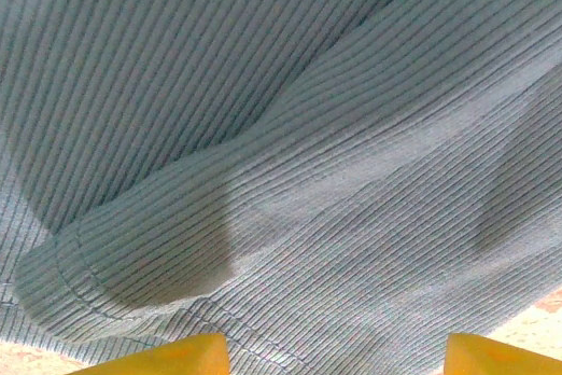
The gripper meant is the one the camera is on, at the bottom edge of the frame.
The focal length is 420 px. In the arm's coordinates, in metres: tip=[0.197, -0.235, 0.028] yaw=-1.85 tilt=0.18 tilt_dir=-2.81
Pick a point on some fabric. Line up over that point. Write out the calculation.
Fabric: at (333, 153)
Going straight down, the gripper lands at: (332, 321)
Error right in the image ≈ 0.000 m
Error up in the image ≈ 0.047 m
Image right, in the arm's axes = (cos(yaw), sin(yaw)) = (cos(-1.85), sin(-1.85)) = (-0.276, -0.961)
Image up, in the arm's axes = (-sin(yaw), cos(yaw)) = (0.961, -0.276)
Move = error right × image right + error up × image up = 0.000 × (-0.276, -0.961) + 0.047 × (0.961, -0.276) = (0.045, -0.013) m
Target = tip + move = (0.197, -0.235) + (0.045, -0.013) = (0.242, -0.248) m
Length of the move = √(0.045² + (-0.013)²) = 0.047 m
Lined up before moving (within 0.02 m)? 0.047 ≥ 0.02, so no
